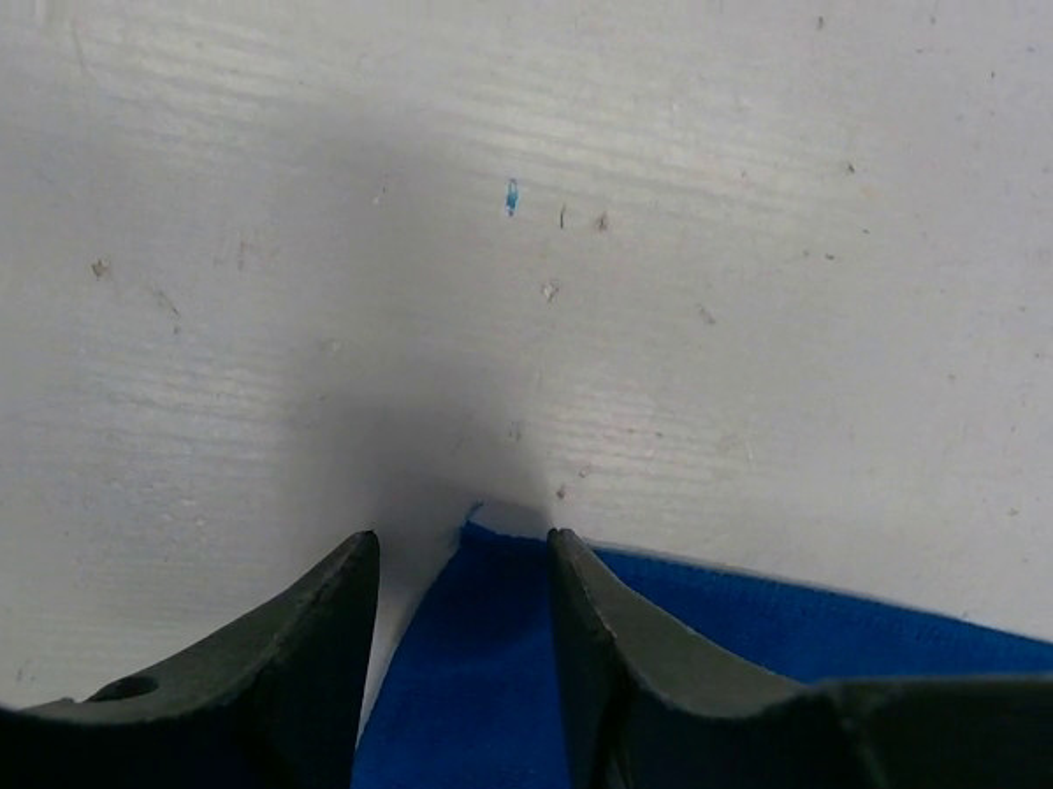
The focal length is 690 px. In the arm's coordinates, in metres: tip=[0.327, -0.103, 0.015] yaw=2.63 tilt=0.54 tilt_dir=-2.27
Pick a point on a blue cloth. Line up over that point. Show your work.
Blue cloth: at (461, 751)
Spot straight below the gripper: (462, 531)
Gap right in the picture ≈ -0.001 m
Gap up in the picture ≈ -0.062 m
Picture right, in the arm's axes = (cos(yaw), sin(yaw)) = (cos(2.63), sin(2.63)) = (-0.872, 0.490)
Picture up, in the arm's axes = (-sin(yaw), cos(yaw)) = (-0.490, -0.872)
Move = gap right · picture right + gap up · picture up = -0.001 · (-0.872, 0.490) + (-0.062) · (-0.490, -0.872) = (0.031, 0.054) m
Goal = tip + move = (0.327, -0.103) + (0.031, 0.054) = (0.358, -0.049) m
Length of the move = √(0.031² + 0.054²) = 0.062 m
Lined up before the move (within 0.02 m)? 0.062 ≥ 0.02, so no
